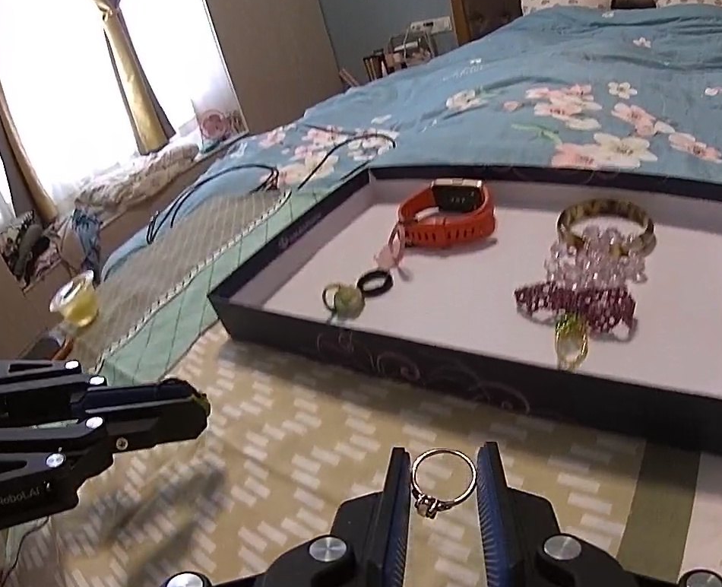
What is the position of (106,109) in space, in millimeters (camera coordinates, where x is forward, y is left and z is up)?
(2169, 1439, 1033)

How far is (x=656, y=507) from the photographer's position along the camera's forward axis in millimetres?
123

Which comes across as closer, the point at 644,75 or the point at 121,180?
the point at 644,75

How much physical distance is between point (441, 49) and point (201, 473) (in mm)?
2647

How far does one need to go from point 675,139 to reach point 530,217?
43.4 cm

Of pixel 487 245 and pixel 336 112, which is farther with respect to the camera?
pixel 336 112

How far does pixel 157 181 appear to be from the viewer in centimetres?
209.7

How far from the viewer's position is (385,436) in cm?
19.3

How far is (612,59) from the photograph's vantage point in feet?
3.290

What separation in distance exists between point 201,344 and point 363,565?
0.824 feet

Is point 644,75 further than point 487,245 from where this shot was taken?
Yes

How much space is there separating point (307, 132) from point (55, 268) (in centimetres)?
140.0

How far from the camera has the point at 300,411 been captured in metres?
0.221

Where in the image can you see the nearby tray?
(499, 384)

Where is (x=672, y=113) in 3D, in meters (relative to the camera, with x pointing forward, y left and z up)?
(0.661, -0.537, 0.347)

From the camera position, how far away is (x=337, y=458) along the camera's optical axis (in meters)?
0.191

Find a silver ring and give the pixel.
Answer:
(442, 480)

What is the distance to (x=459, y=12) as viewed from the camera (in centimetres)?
208.8

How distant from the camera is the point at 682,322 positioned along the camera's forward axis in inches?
7.28
